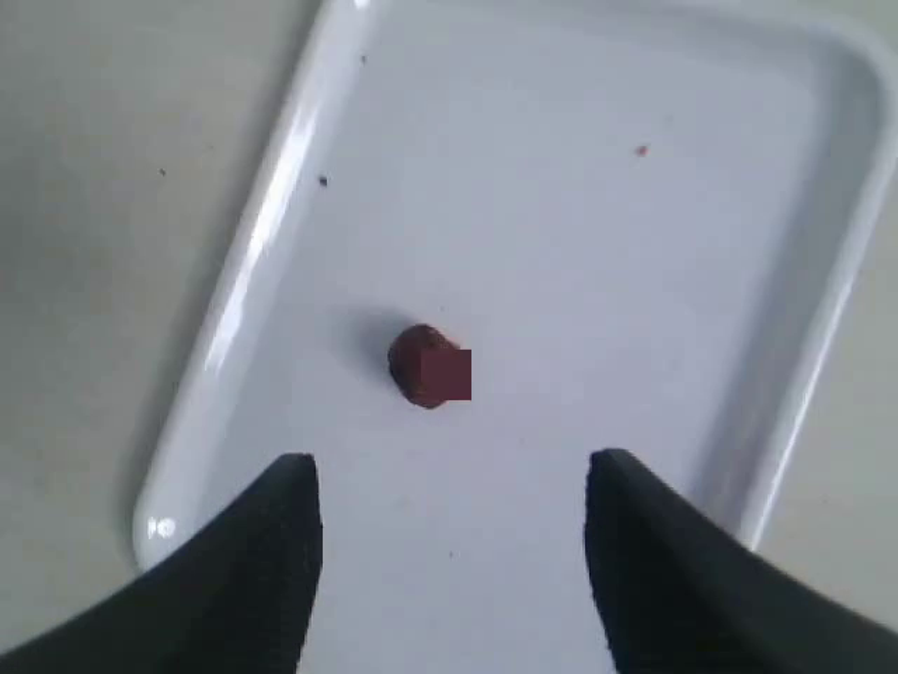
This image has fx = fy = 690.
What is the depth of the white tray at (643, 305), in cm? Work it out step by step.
Real size ~ 19.3 cm
Edges: (242, 224), (796, 429)
Size in pixels = sqrt((796 - 242)**2 + (429 - 224)**2) = 591 px
Depth = focal length * real size / size in pixels = 690 * 19.3 / 591 = 22.5 cm
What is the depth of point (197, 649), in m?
0.07
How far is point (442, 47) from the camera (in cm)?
24.5
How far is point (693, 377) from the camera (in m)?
0.21
